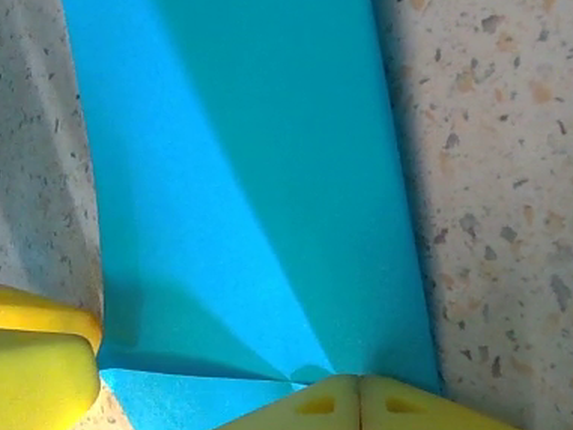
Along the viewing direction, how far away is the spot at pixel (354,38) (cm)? About 9.0 centimetres from the camera.
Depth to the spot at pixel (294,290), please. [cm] Maybe 10.6 centimetres.
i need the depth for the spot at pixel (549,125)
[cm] Close to 7.1 centimetres.
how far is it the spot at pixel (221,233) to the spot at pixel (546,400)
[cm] Roughly 6.9 centimetres in a straight line.
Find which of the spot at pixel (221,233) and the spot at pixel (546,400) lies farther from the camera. The spot at pixel (221,233) is the farther one.
